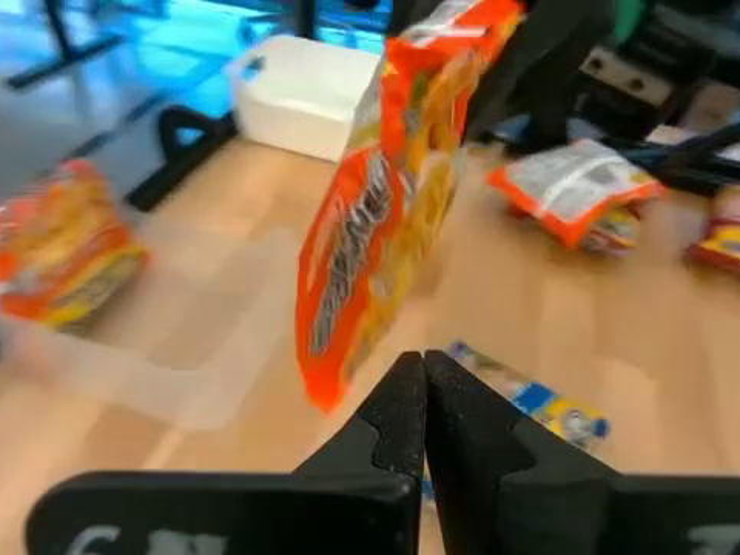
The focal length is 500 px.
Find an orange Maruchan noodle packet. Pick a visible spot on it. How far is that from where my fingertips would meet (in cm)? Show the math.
Where the fingertips would meet: at (419, 369), depth ≈ 11.0 cm
Orange Maruchan noodle packet: at (51, 253), depth ≈ 34.0 cm
Ahead = object depth - fingertip depth = 34.0 - 11.0 = 23.0 cm
Right of the fingertips ≈ -23.1 cm
Down from the fingertips ≈ -3.9 cm
Straight-line distance = √(ahead² + right² + down²) = √(23.0² + (-23.1)² + (-3.9)²) = 32.8 cm
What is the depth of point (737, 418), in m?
0.382
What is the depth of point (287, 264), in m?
0.460
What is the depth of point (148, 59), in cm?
272.6
